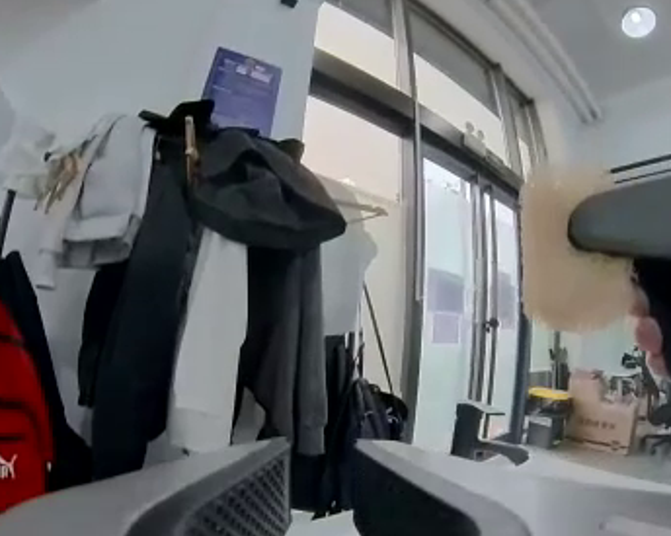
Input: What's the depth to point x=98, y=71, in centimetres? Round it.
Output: 82 centimetres
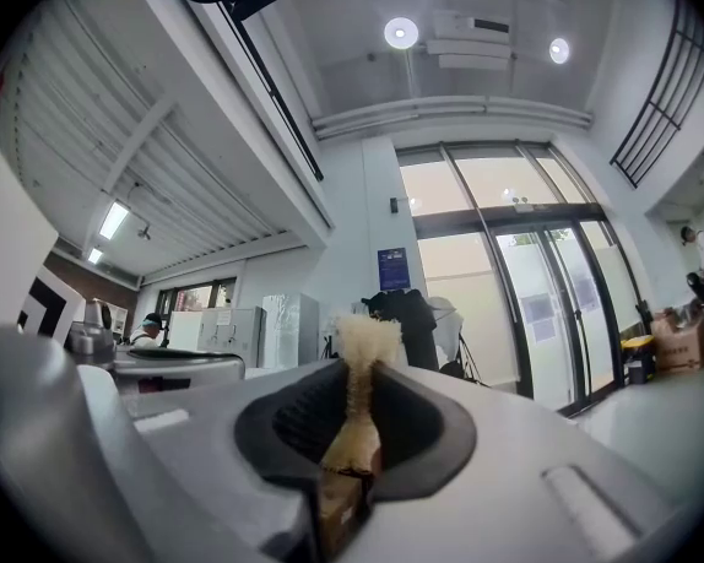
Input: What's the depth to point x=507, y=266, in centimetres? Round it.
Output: 183 centimetres
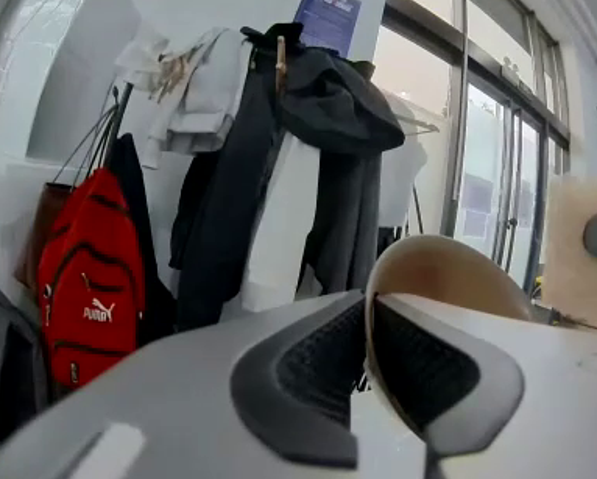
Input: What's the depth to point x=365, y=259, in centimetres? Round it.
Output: 66 centimetres
